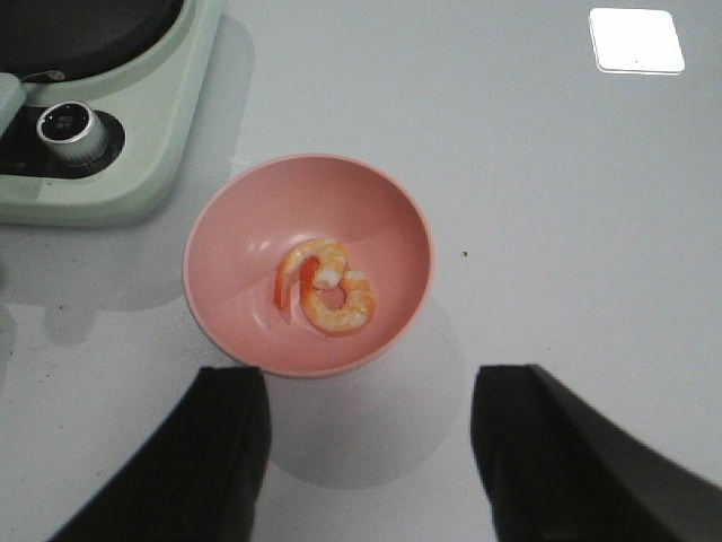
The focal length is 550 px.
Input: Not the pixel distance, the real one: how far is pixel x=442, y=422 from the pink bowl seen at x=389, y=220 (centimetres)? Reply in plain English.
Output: The distance separating pixel x=442, y=422 and the pink bowl seen at x=389, y=220 is roughly 12.0 cm.
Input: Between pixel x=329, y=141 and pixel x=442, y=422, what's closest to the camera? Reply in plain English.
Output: In the comparison between pixel x=329, y=141 and pixel x=442, y=422, the closer to the camera is pixel x=442, y=422.
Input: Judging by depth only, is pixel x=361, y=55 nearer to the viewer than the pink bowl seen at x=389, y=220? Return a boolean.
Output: false
